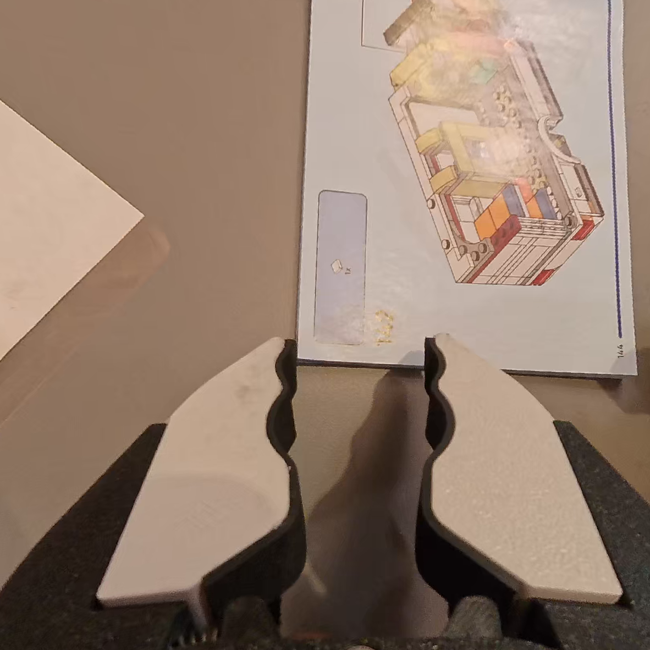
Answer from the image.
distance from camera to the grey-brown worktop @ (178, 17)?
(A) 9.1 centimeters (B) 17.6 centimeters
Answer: B
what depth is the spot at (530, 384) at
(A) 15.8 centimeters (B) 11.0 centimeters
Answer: A
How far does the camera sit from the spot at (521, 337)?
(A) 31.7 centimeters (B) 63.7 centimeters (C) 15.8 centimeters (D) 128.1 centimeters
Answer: C
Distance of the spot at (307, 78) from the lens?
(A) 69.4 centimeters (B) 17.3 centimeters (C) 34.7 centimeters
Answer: B
